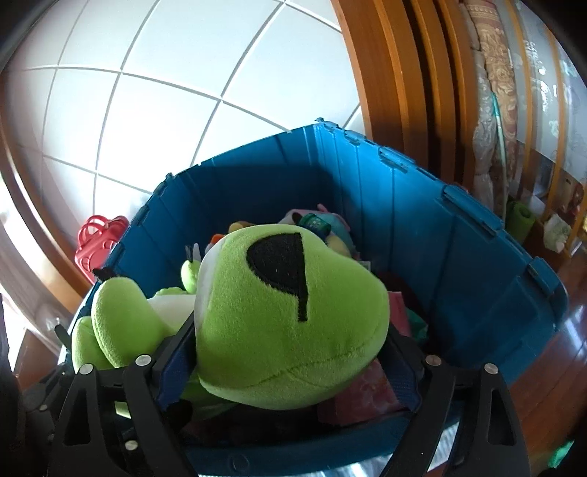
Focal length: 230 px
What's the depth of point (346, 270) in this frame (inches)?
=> roughly 3.6 inches
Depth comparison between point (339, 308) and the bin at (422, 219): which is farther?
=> the bin at (422, 219)
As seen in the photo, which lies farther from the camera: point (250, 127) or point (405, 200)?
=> point (250, 127)
